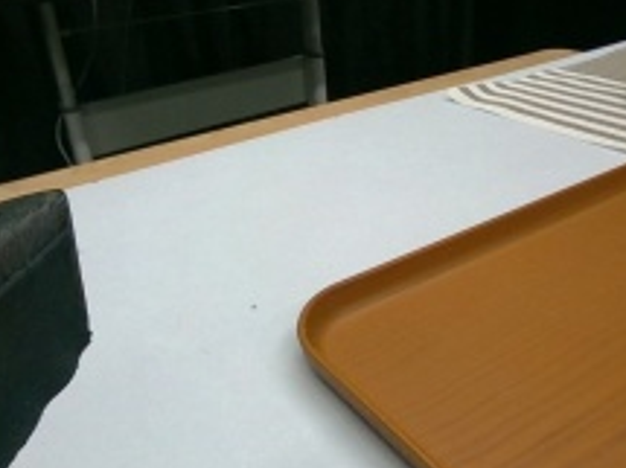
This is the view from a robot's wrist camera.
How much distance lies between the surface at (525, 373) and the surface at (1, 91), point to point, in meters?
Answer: 1.742 meters.
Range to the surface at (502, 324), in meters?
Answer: 0.257 meters.
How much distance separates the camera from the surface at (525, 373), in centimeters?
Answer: 23.0 centimeters.
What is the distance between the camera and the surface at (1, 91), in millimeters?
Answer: 1673 millimeters.
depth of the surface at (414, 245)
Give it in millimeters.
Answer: 326 millimeters.
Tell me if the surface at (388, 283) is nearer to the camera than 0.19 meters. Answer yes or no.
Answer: No.
